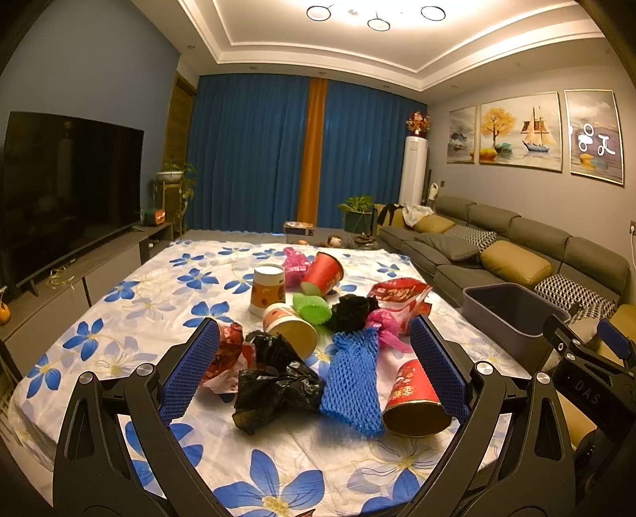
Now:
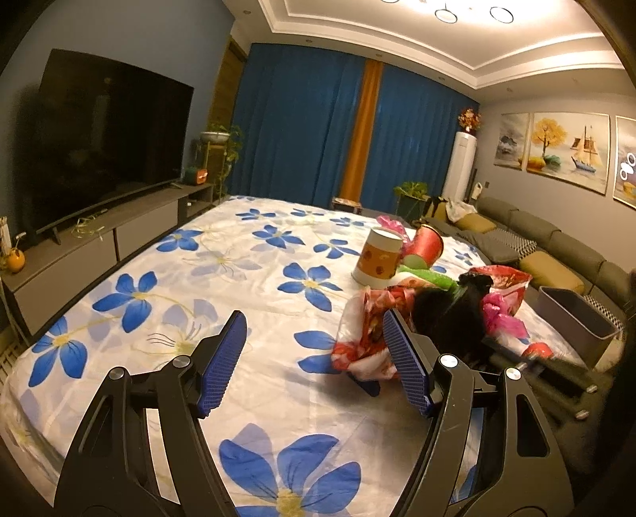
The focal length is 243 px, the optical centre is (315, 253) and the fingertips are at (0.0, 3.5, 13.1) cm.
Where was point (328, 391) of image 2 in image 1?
[200, 398]
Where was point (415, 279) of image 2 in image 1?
[278, 310]
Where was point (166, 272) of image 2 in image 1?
[110, 318]
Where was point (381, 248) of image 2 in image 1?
[263, 284]
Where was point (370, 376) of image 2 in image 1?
[220, 387]
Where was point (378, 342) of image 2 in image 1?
[220, 366]
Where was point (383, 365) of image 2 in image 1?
[226, 380]
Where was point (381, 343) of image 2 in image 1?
[222, 367]
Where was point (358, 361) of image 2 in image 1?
[208, 380]
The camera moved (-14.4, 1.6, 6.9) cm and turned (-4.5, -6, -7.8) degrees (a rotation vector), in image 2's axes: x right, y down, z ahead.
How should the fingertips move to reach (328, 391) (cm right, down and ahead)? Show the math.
Match in image 1: (200, 398)
Lens distortion: too large to triangulate
Estimated depth ≈ 17.5 cm
Right of the camera ≈ 1.0 cm
Down from the camera ≈ 11.3 cm
From the fingertips = (right, down, depth) - fingertips = (1.0, 11.3, 17.5) - (0.0, 3.5, 13.1) = (1.0, 7.8, 4.4) cm
Would the fingertips close on that exact spot? no
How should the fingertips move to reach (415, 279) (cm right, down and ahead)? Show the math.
Match in image 1: (278, 310)
Lens distortion: too large to triangulate
Estimated depth ≈ 26.7 cm
Right of the camera ≈ 11.8 cm
Down from the camera ≈ 3.1 cm
From the fingertips = (right, down, depth) - fingertips = (11.8, 3.1, 26.7) - (0.0, 3.5, 13.1) = (11.8, -0.4, 13.6) cm
Would the fingertips close on that exact spot? no
